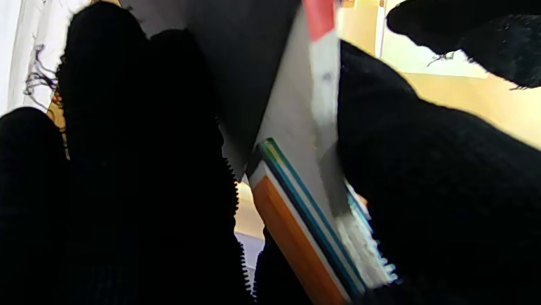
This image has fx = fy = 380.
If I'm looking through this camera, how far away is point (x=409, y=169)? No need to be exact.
Approx. 7 cm.
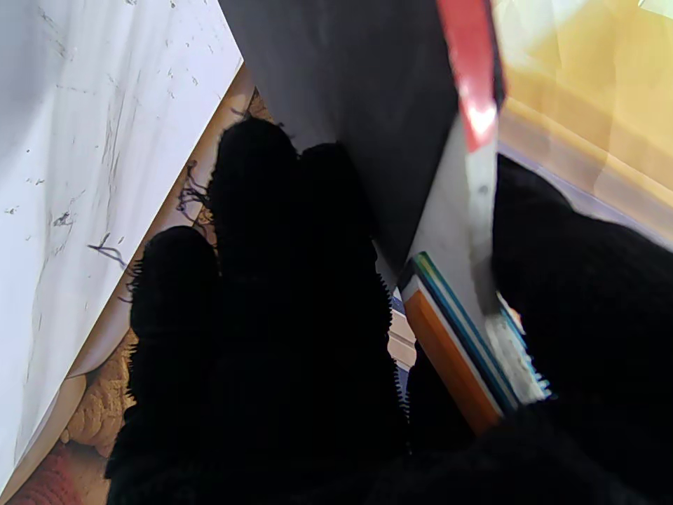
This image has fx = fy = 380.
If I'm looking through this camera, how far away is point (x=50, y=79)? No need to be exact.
Approx. 21 cm.
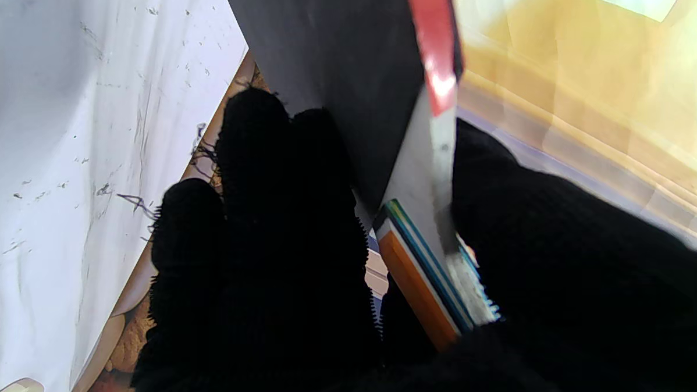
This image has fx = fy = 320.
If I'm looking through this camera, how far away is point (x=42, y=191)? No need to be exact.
Approx. 20 cm.
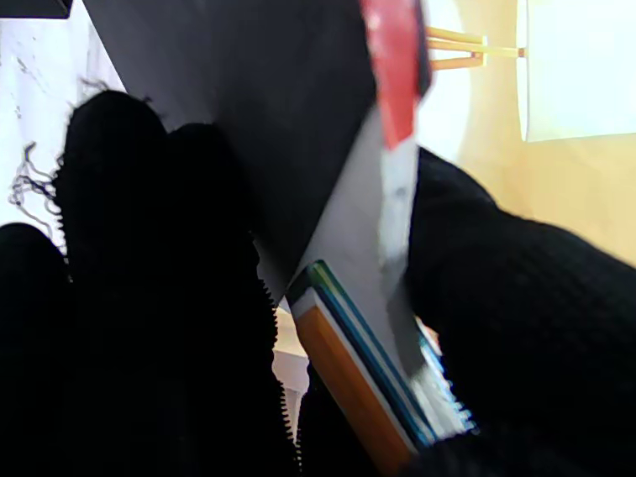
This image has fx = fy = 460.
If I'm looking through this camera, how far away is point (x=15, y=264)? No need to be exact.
Approx. 8 cm.
